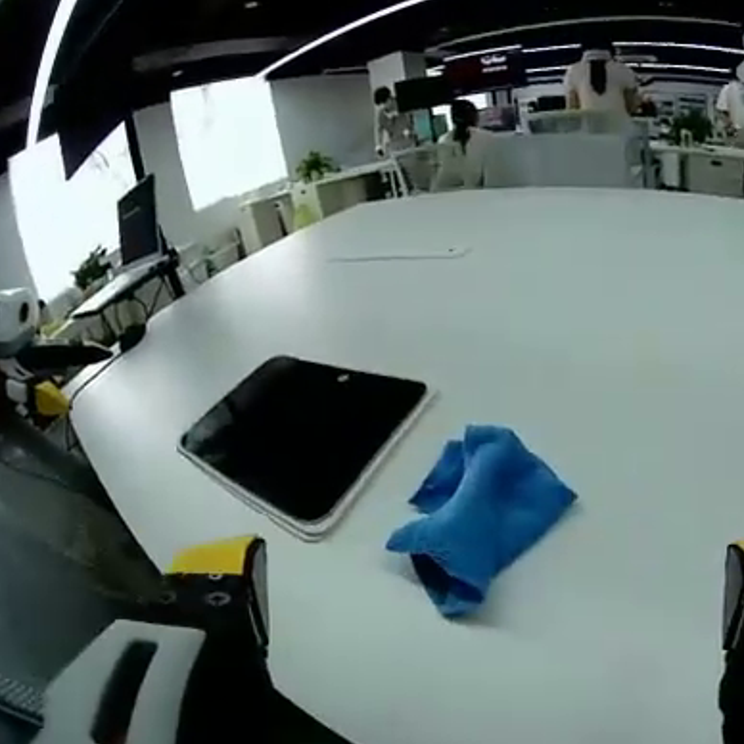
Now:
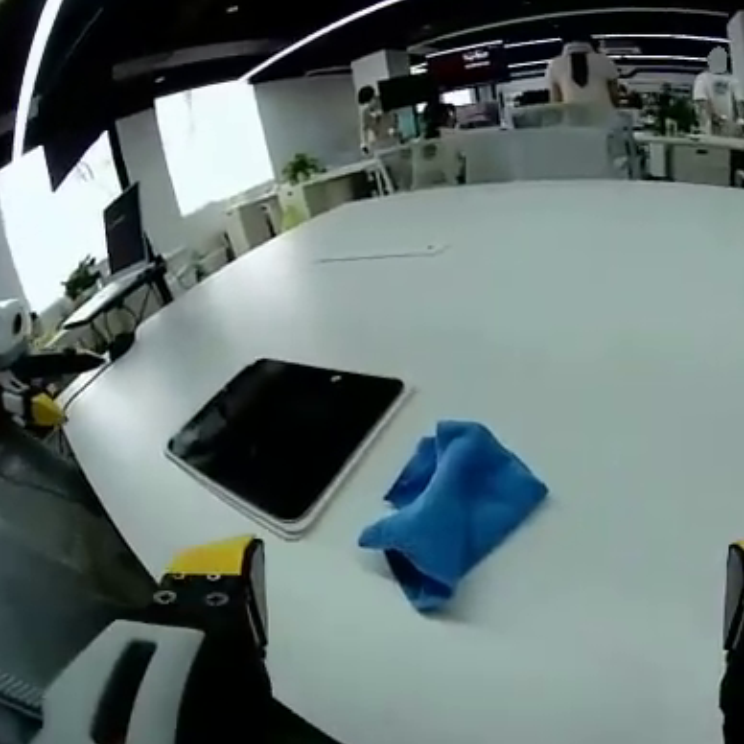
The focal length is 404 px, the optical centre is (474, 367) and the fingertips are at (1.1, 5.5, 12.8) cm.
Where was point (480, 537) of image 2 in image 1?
[510, 543]
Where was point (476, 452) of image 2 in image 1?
[507, 458]
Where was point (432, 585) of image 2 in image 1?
[463, 590]
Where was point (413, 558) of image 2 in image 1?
[444, 564]
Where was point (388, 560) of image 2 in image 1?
[413, 564]
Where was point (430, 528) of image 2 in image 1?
[463, 533]
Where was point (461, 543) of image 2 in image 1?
[492, 548]
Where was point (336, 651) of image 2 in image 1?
[358, 654]
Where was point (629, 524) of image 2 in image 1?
[653, 532]
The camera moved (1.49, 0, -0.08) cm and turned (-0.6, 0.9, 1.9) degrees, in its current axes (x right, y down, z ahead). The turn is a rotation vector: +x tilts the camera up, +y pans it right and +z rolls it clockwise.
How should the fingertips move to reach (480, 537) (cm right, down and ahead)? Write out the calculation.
Same point in image 1: (510, 543)
Lens distortion: too large to triangulate
Estimated depth ≈ 20.8 cm
Right of the camera ≈ 0.3 cm
Down from the camera ≈ 9.4 cm
Offset = (right, down, depth) - fingertips = (0.3, 9.4, 20.8) - (1.1, 5.5, 12.8) = (-0.8, 3.9, 8.0) cm
Between the fingers? no
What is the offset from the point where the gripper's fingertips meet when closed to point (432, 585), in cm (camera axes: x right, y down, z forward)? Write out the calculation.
Same point in image 1: (463, 590)
Lens distortion: too large to triangulate
Estimated depth ≈ 17.9 cm
Right of the camera ≈ -2.1 cm
Down from the camera ≈ 10.9 cm
Offset = (right, down, depth) - fingertips = (-2.1, 10.9, 17.9) - (1.1, 5.5, 12.8) = (-3.2, 5.4, 5.1) cm
Between the fingers? no
